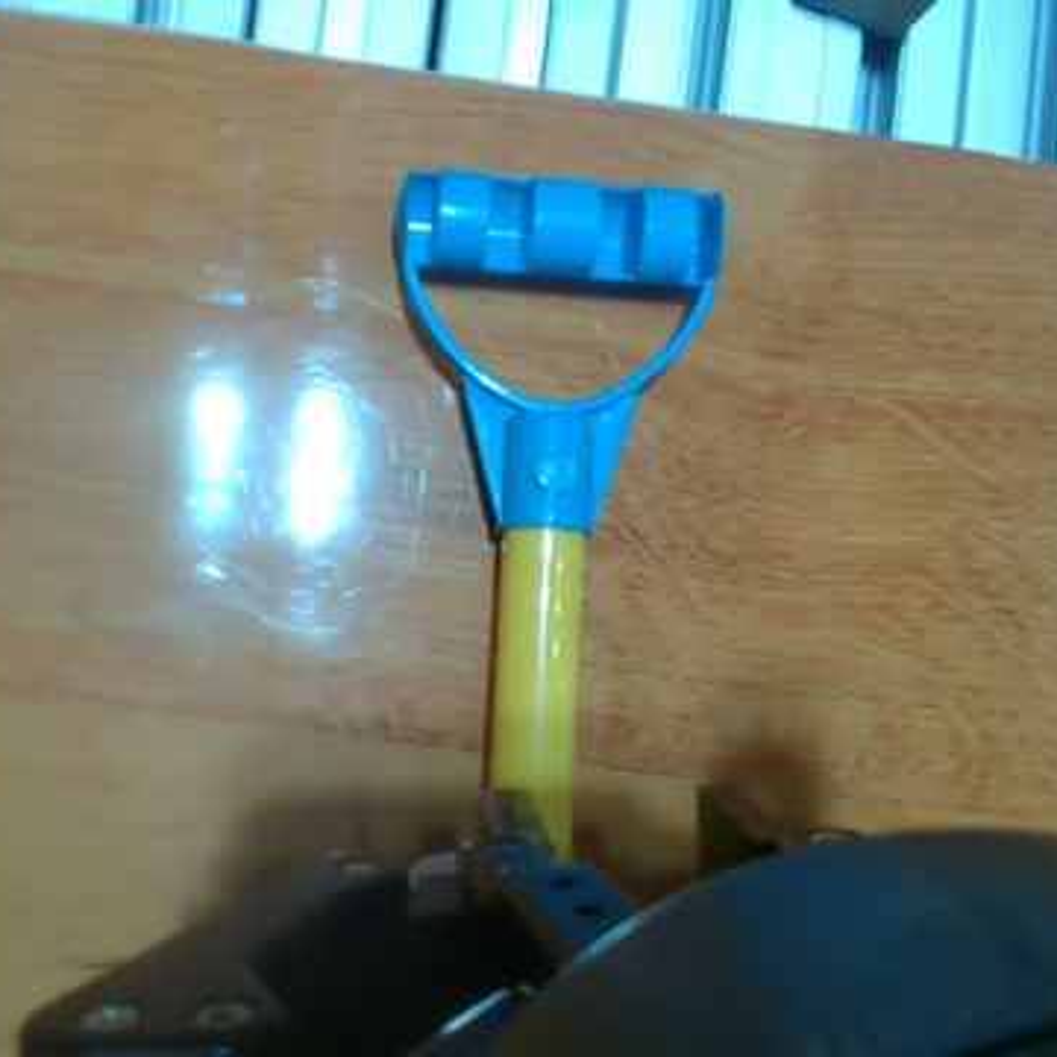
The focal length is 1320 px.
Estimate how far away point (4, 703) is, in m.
0.314
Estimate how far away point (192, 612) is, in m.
0.318
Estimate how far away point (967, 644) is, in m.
0.330
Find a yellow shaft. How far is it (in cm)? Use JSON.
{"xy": [538, 606], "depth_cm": 30.5}
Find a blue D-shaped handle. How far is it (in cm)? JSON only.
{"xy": [506, 230], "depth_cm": 31.4}
